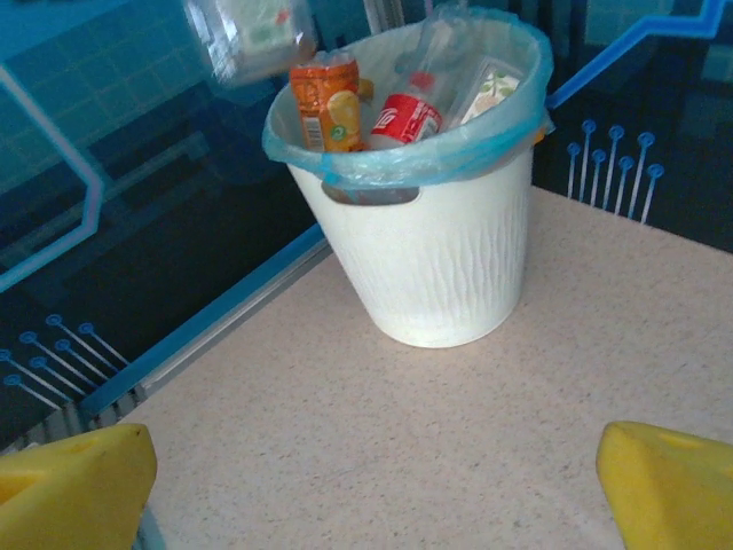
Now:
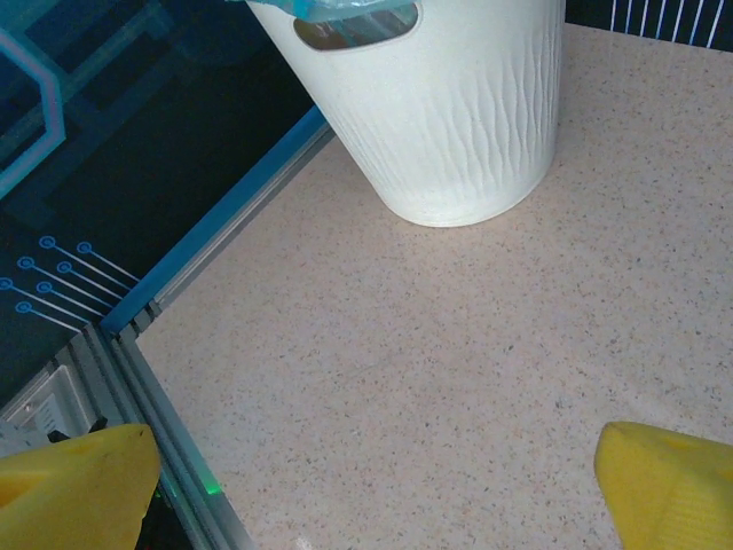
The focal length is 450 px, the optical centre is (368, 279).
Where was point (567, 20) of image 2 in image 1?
[534, 185]
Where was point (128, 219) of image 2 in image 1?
[133, 306]
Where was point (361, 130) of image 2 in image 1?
[362, 262]
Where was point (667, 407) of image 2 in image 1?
[611, 533]
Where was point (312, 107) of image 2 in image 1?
[314, 225]
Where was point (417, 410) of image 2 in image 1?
[387, 519]
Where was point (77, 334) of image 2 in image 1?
[56, 411]
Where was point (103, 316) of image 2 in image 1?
[86, 396]
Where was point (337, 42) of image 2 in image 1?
[353, 200]
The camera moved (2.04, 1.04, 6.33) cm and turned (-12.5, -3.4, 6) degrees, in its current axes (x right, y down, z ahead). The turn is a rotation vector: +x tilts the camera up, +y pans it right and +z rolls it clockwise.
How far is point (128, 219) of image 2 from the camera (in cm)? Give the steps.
Same point in image 1: (133, 306)
Lens distortion: small
Without the rotation = (133, 306) rotated by (12.5, 3.4, -6) degrees = (164, 231)
Disparity in x = 164 - 128 = 36 px
Pixels from centre = 164 - 368 = -204 px
Depth = (focal length × move right - pixels from centre × move ahead) / disparity = (450 × 2.04 - (-204) × 6.33) / 36 = (918 - (-1291.32)) / 36 = 2209.32 / 36 = 61.4 cm
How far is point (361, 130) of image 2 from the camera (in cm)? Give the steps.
Same point in image 1: (362, 262)
Lens distortion: small
Without the rotation = (362, 262) rotated by (12.5, 3.4, -6) degrees = (382, 161)
Disparity in y = 161 - 130 = 31 px
Pixels from centre = 161 - 279 = -118 px
Depth = (focal length × move down - pixels from centre × move ahead) / disparity = (450 × 1.04 - (-118) × 6.33) / 31 = (468 - (-746.94)) / 31 = 1214.94 / 31 = 39.2 cm
